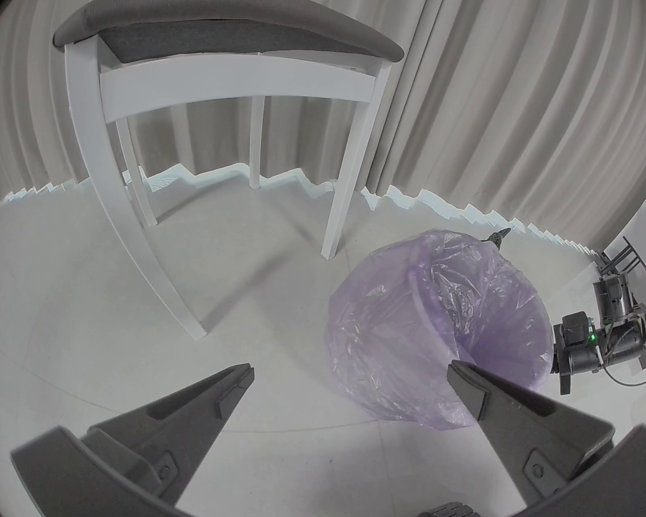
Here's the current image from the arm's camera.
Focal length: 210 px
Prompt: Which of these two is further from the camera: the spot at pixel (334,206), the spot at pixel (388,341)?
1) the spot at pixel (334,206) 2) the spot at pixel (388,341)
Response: 1)

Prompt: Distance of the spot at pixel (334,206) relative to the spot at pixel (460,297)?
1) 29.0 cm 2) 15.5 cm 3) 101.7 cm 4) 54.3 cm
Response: 1)

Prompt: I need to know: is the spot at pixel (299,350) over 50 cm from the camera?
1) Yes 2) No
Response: 2)

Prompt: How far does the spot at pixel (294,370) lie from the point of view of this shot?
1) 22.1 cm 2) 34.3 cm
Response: 2)

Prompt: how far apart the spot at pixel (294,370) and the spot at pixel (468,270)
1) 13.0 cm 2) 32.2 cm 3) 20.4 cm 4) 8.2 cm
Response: 2)

